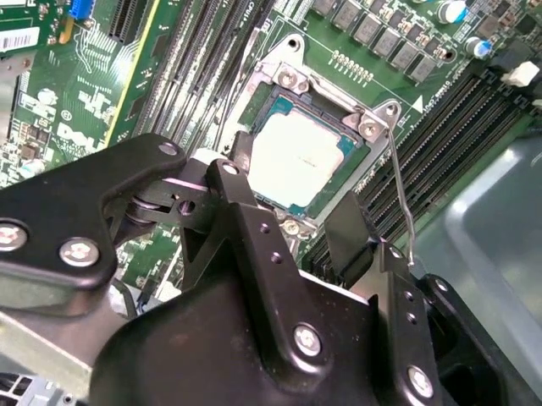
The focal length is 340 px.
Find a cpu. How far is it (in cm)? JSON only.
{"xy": [301, 161], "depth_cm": 17.0}
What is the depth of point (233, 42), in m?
0.148
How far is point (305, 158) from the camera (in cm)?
16.9
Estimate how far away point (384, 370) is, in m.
0.068
